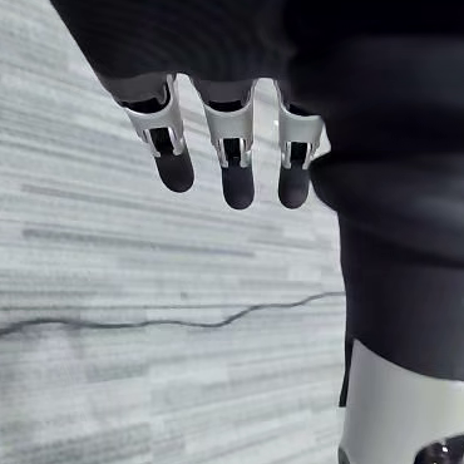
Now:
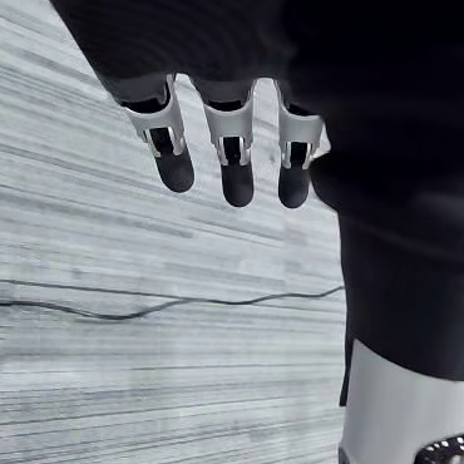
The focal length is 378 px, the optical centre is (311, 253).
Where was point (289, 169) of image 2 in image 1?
on the gripper
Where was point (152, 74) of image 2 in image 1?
on the gripper
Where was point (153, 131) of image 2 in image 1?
on the gripper
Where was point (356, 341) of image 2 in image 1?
on the gripper
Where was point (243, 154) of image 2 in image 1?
on the gripper
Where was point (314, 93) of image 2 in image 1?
on the gripper
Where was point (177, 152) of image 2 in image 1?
on the gripper
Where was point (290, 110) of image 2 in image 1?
on the gripper
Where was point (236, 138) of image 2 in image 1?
on the gripper
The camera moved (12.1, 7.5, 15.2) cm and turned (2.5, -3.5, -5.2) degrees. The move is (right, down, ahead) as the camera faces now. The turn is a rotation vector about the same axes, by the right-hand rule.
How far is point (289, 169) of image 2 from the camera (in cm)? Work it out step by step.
Match in image 1: it moves with the camera, so can't triangulate
Depth ≈ 17.4 cm
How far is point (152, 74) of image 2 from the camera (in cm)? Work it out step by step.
Match in image 1: it moves with the camera, so can't triangulate
Depth ≈ 9.0 cm
